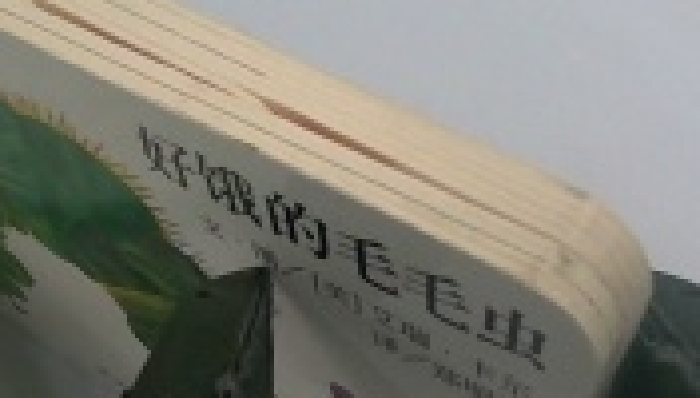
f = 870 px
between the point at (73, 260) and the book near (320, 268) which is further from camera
point at (73, 260)
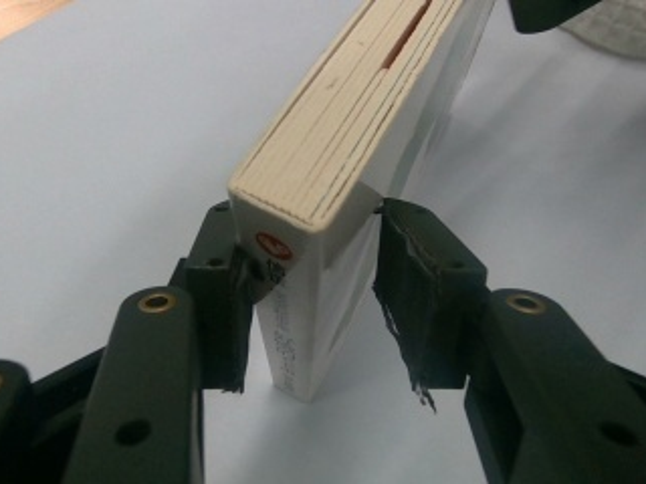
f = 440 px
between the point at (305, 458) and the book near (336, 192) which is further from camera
point at (305, 458)
